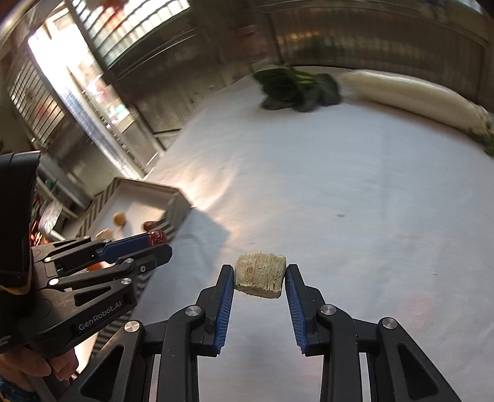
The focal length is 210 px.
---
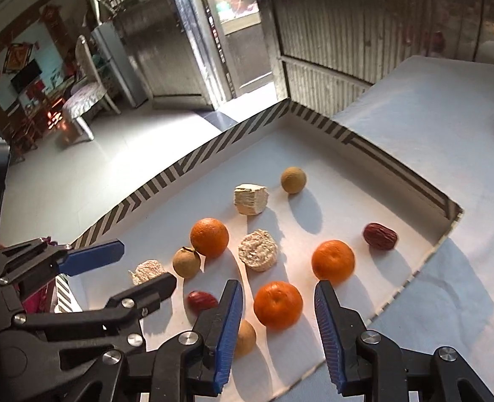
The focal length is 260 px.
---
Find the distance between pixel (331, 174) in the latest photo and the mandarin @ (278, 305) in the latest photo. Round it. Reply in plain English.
The real-world distance between pixel (331, 174) in the latest photo and the mandarin @ (278, 305) in the latest photo is approximately 0.14 m.
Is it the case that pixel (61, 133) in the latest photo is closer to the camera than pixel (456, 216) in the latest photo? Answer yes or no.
no
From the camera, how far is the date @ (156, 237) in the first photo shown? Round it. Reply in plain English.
From the lens, the date @ (156, 237) in the first photo shown is about 0.18 m away.
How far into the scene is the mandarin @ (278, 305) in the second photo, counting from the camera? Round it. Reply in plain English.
The mandarin @ (278, 305) in the second photo is at a depth of 0.16 m.
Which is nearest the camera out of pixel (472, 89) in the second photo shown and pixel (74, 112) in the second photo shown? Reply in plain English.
Of pixel (472, 89) in the second photo shown and pixel (74, 112) in the second photo shown, the one in front from the camera's view is pixel (472, 89) in the second photo shown.
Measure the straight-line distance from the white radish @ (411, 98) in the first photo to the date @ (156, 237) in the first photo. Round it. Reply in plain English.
A straight line from the white radish @ (411, 98) in the first photo to the date @ (156, 237) in the first photo would be 0.42 m long.
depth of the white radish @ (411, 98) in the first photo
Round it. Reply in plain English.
Measured from the camera, the white radish @ (411, 98) in the first photo is 0.23 m away.
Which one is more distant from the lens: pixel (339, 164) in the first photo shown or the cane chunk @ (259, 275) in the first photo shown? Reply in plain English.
Measured from the camera, the farther of pixel (339, 164) in the first photo shown and the cane chunk @ (259, 275) in the first photo shown is pixel (339, 164) in the first photo shown.
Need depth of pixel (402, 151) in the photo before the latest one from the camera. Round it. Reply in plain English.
The range from the camera to pixel (402, 151) in the photo before the latest one is 0.22 m.
